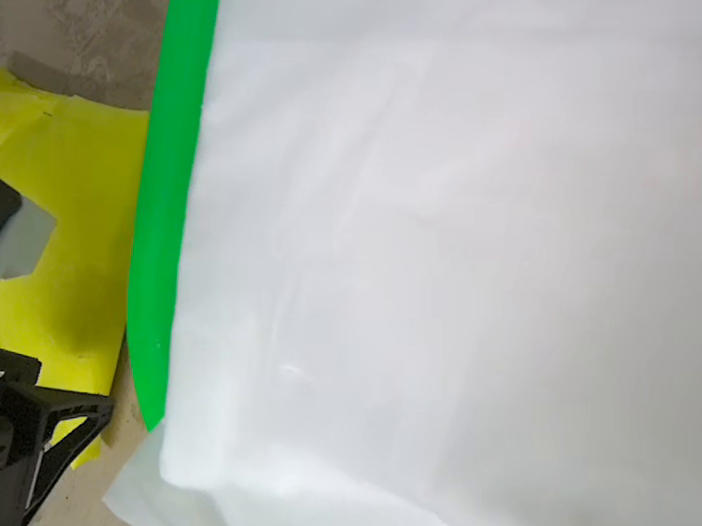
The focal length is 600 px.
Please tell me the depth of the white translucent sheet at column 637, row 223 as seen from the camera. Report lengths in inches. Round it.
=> 4in
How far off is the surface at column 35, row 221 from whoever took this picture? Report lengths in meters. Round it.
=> 0.28m
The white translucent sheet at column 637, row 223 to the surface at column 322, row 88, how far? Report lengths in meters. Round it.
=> 0.08m
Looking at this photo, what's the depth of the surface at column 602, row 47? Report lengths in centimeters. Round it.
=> 11cm
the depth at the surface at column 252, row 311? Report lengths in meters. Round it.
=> 0.17m
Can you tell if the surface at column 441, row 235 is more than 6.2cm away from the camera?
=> yes
